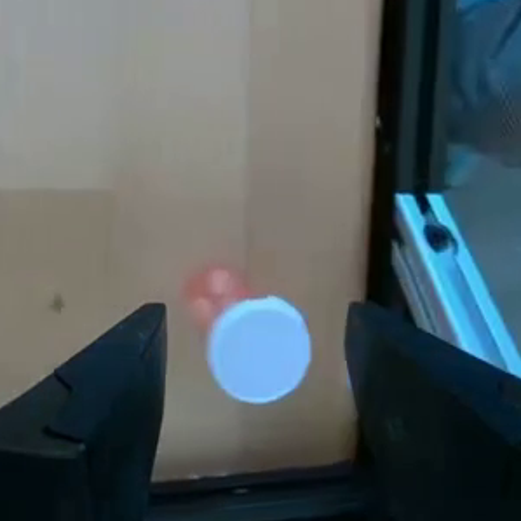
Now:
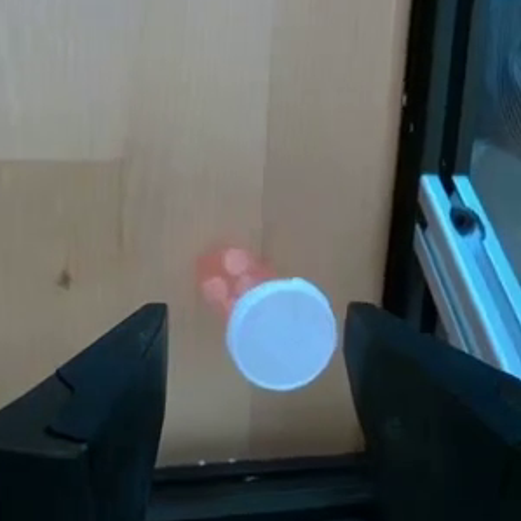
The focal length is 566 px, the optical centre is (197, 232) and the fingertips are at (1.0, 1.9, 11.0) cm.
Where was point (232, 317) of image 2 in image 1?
[212, 336]
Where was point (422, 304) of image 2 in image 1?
[404, 317]
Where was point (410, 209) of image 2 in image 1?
[387, 228]
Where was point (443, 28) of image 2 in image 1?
[411, 51]
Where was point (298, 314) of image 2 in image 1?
[274, 331]
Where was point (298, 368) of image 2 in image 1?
[274, 383]
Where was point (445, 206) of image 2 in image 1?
[419, 223]
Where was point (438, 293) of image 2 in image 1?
[416, 308]
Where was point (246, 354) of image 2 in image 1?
[226, 371]
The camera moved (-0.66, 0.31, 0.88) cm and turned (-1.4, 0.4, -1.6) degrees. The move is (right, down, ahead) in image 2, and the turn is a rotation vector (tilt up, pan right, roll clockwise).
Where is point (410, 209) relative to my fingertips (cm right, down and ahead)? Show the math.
Match in image 1: (387, 228)
Lens distortion: small
Corrected for the turn = (387, 228) rotated by (1.4, -0.4, 1.6) degrees = (383, 219)
Parallax in x = 383 - 410 = -27 px
Pixels from centre = 383 - 197 = 186 px
Depth = (focal length * move right - pixels from centre * move ahead) / parallax = (566 * (-0.66) - 186 * 0.88) / (-27) = (-373.56 - 163.68) / (-27) = -537.24 / (-27) = 19.9 cm
Right of the camera = (x - centre x) * depth / focal length = (410 - 197) * 19.9 / 566 = 7.5 cm
Down from the camera = (y - centre y) * depth / focal length = (209 - 232) * 19.9 / 566 = -0.8 cm
From the fingertips = (right, down, depth) - fingertips = (7.5, -0.8, 19.9) - (1.0, 1.9, 11.0) = (6.5, -2.7, 8.9) cm
Would closing now pinch that exact spot? no
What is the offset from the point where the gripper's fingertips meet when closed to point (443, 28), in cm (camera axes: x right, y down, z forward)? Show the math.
Match in image 1: (411, 51)
Lens distortion: small
Corrected for the turn = (411, 51) rotated by (1.4, -0.4, 1.6) degrees = (413, 42)
Parallax in x = 413 - 443 = -30 px
Pixels from centre = 413 - 197 = 216 px
Depth = (focal length * move right - pixels from centre * move ahead) / parallax = (566 * (-0.66) - 216 * 0.88) / (-30) = (-373.56 - 190.08) / (-30) = -563.64 / (-30) = 18.8 cm
Right of the camera = (x - centre x) * depth / focal length = (443 - 197) * 18.8 / 566 = 8.2 cm
Down from the camera = (y - centre y) * depth / focal length = (28 - 232) * 18.8 / 566 = -6.8 cm
From the fingertips = (right, down, depth) - fingertips = (8.2, -6.8, 18.8) - (1.0, 1.9, 11.0) = (7.2, -8.7, 7.8) cm
Would closing now pinch that exact spot? no
